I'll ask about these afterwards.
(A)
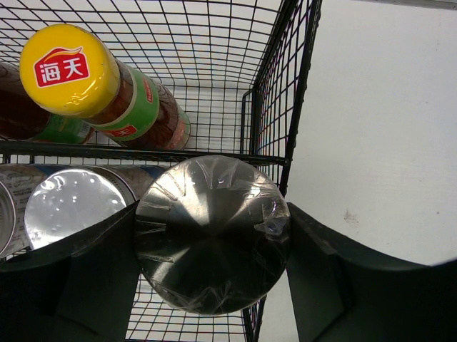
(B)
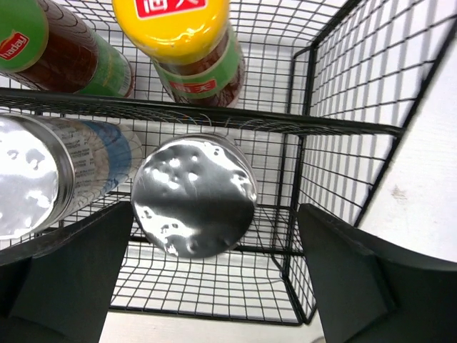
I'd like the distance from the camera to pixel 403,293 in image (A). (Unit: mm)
48mm.
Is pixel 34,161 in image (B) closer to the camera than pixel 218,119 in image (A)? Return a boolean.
True
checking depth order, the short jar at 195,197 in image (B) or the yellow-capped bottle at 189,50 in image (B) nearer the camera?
The yellow-capped bottle.
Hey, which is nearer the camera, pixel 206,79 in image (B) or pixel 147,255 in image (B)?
Pixel 206,79 in image (B).
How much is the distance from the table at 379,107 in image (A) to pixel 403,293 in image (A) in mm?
332mm.
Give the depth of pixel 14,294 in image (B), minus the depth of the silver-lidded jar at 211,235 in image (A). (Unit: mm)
-39mm.
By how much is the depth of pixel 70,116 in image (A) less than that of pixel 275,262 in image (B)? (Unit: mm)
211mm.
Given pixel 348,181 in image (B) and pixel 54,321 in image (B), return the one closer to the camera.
Pixel 54,321 in image (B).
